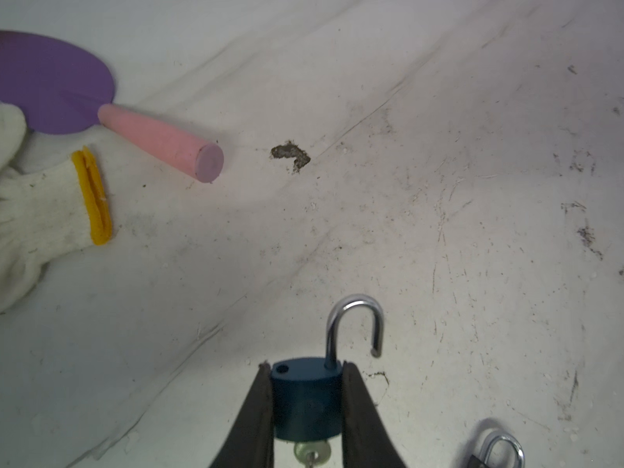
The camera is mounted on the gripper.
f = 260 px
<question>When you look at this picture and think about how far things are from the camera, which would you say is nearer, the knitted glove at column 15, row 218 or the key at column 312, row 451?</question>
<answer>the key</answer>
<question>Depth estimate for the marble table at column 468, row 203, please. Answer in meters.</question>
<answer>~0.218 m</answer>
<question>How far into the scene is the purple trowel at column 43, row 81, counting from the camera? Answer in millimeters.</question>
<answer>~197 mm</answer>
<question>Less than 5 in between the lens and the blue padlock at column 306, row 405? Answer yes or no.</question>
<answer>yes</answer>
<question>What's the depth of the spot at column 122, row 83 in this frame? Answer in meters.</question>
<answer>~0.215 m</answer>
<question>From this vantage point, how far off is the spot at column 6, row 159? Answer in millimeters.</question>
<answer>~178 mm</answer>
